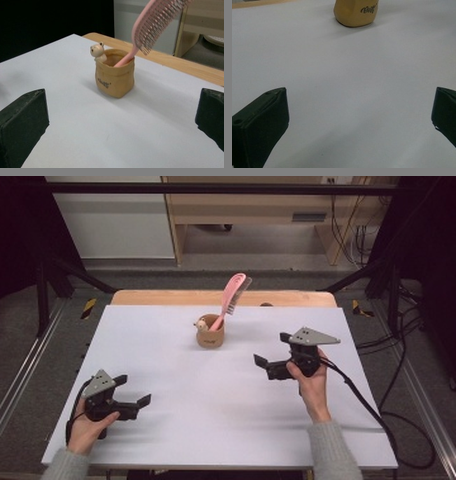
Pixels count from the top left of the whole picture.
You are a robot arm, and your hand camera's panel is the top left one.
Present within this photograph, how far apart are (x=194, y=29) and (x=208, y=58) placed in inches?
17.27

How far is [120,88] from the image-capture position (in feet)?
0.97

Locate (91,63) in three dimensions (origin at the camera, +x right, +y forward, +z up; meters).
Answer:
(-0.059, 0.436, 0.059)

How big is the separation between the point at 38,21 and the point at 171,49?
120.9 cm

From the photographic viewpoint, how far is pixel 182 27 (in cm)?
131.2

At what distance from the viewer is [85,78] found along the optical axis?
14.99 inches

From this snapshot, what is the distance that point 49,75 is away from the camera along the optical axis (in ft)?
1.32

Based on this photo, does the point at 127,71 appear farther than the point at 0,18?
No

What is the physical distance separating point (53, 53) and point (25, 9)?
2.958ft

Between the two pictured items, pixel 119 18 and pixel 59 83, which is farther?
pixel 119 18

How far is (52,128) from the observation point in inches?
10.51

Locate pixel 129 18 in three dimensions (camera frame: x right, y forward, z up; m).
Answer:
(0.183, 1.564, 0.672)

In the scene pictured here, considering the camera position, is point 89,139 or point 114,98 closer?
point 89,139

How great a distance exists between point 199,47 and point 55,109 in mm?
1860

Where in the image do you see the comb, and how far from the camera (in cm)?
(157, 21), 23.4 cm

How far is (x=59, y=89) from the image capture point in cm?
35.3

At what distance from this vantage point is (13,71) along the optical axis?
432 millimetres

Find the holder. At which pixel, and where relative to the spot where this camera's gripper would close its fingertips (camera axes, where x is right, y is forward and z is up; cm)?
[115,76], offset (0.0, 16.7, 2.0)

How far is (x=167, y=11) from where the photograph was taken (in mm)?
226
